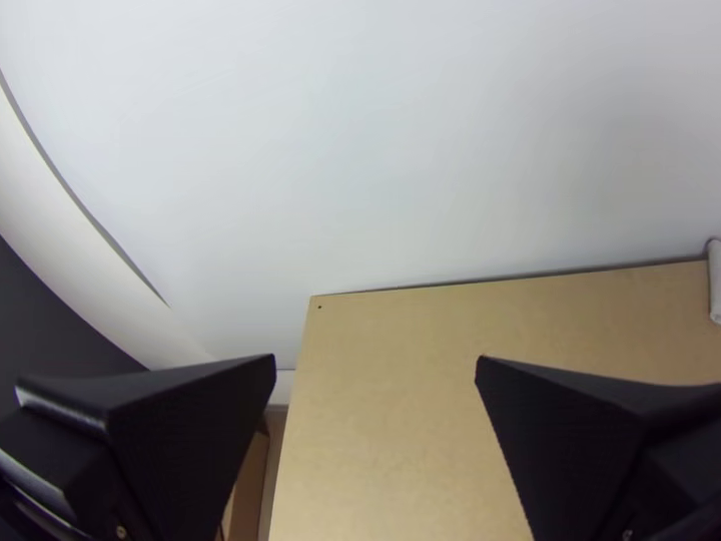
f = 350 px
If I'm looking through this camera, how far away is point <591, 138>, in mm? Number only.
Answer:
359
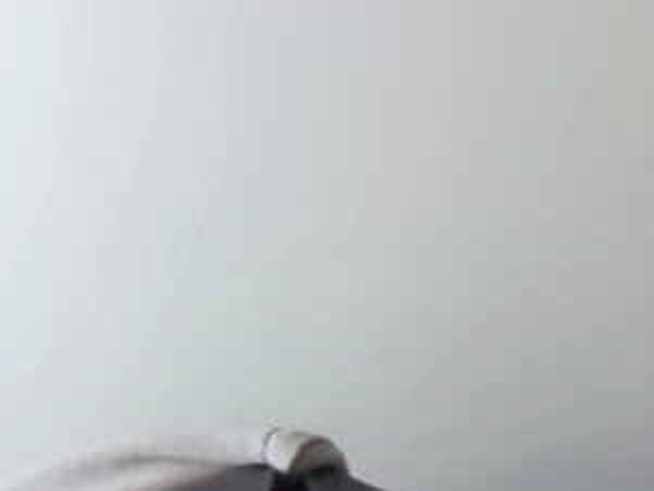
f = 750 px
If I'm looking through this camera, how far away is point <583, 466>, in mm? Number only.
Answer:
562
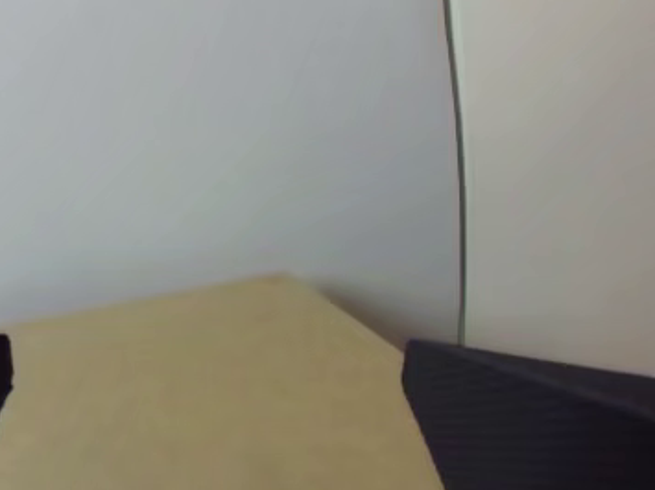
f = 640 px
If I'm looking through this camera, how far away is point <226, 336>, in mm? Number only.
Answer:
477
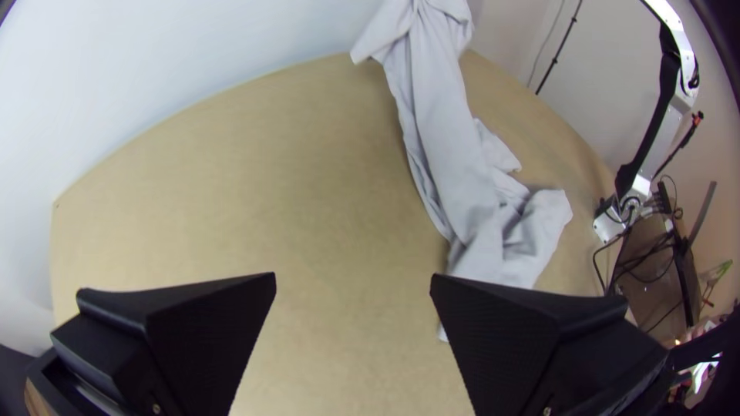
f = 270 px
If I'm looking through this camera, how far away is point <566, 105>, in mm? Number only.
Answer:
1103
